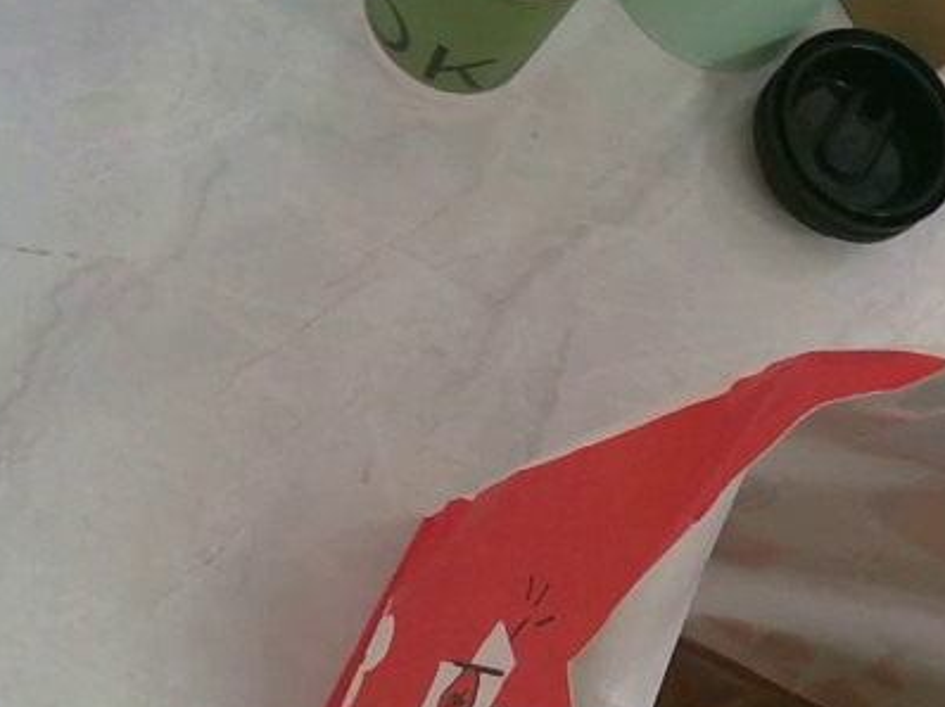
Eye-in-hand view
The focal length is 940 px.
What's the minimum gripper opening that fits around the black lid @ column 858, row 122? Answer in inches.

3.5 inches

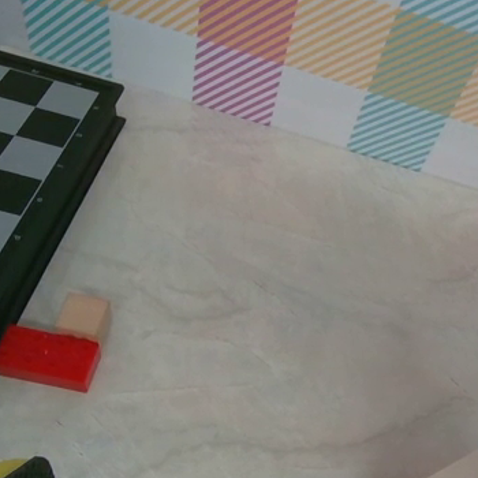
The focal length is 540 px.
What's the minimum gripper opening that fits around the tan cube? Answer in inches.

1.4 inches

